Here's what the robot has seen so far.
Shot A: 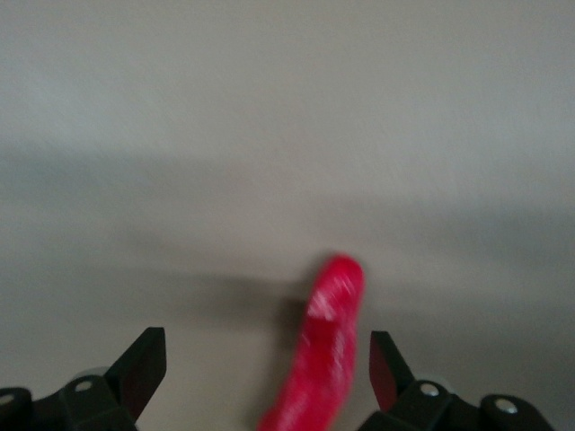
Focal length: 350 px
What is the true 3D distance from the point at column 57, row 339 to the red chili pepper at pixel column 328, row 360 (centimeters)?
The straight-line distance between the point at column 57, row 339 and the red chili pepper at pixel column 328, row 360 is 17.4 cm.
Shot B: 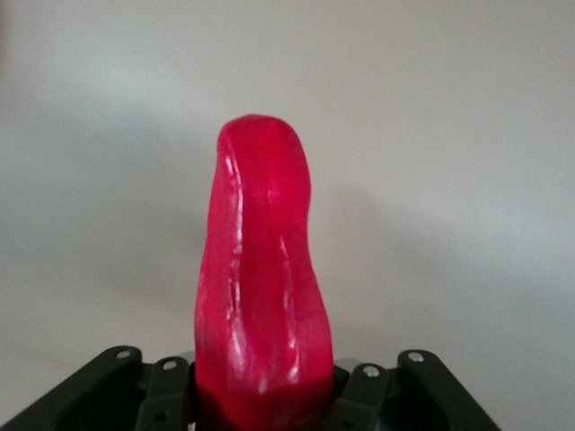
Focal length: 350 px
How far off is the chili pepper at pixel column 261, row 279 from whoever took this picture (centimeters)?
From where the picture was taken, the chili pepper at pixel column 261, row 279 is about 10.4 cm away.
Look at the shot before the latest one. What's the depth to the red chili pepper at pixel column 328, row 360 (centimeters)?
The range from the camera to the red chili pepper at pixel column 328, row 360 is 18.9 cm.
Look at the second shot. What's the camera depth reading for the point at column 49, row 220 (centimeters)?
The depth of the point at column 49, row 220 is 26.9 cm.
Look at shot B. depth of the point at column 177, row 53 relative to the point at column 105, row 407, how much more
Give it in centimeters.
The extra depth of the point at column 177, row 53 over the point at column 105, row 407 is 14.3 cm.
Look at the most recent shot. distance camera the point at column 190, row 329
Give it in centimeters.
By my estimate, the point at column 190, row 329 is 26.9 cm from the camera.
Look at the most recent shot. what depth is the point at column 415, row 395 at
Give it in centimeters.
The z-distance from the camera to the point at column 415, row 395 is 10.5 cm.
